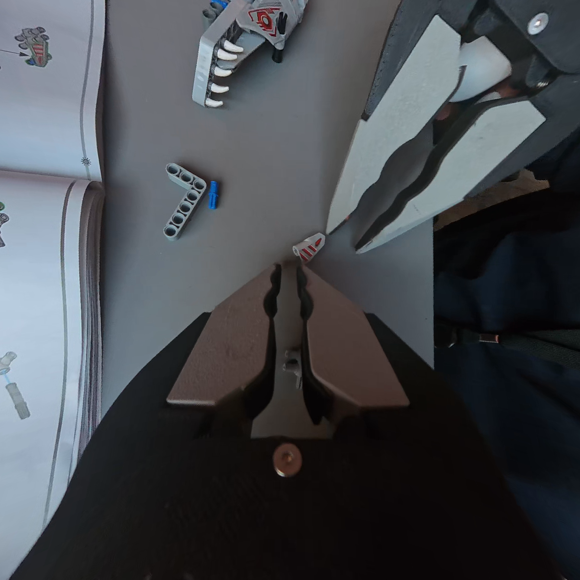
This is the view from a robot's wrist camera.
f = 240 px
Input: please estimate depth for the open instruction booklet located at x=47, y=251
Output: 0.106 m
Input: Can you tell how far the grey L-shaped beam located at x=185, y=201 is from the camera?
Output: 0.137 m
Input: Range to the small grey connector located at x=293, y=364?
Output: 0.154 m
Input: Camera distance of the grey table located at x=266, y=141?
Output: 0.163 m
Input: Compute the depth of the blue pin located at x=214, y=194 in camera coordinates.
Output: 0.145 m
